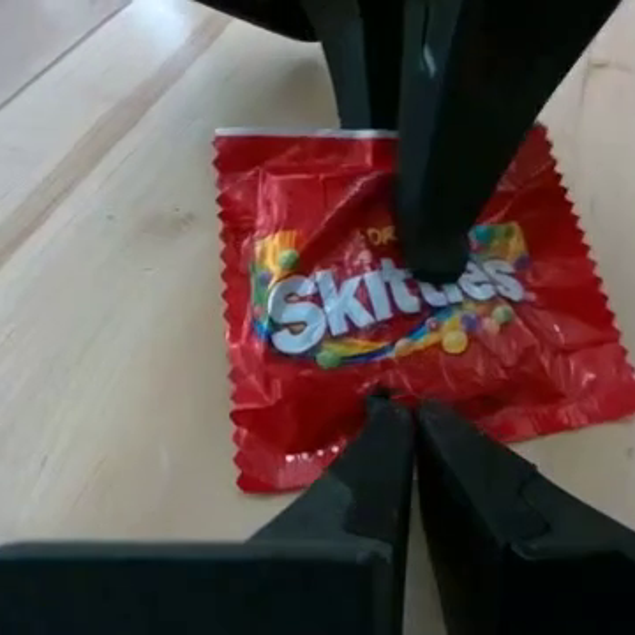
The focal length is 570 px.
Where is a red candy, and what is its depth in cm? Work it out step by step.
Location: (500, 344)
Opposite edges: (224, 313), (599, 287)
Apparent size = sqrt((599 - 224)**2 + (313 - 287)**2) = 376 px
Real size ~ 8.0 cm
Distance from the camera = focal length * real size / apparent size = 570 * 8.0 / 376 = 12.1 cm
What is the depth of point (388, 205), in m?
0.118
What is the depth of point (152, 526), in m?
0.101
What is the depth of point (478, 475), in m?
0.074
